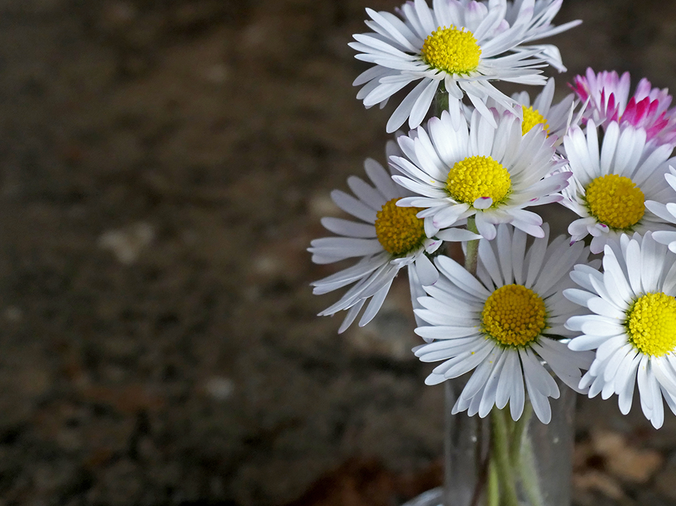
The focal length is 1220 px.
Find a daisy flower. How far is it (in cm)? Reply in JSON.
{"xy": [452, 51], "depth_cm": 15.6}
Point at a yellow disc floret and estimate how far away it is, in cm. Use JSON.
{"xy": [655, 324], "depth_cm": 14.9}
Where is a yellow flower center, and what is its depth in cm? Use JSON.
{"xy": [514, 316], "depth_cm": 15.6}
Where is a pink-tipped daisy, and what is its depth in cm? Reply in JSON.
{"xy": [640, 108], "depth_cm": 15.7}
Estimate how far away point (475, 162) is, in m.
0.154
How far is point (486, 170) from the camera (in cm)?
15.4
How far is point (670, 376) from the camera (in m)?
0.150
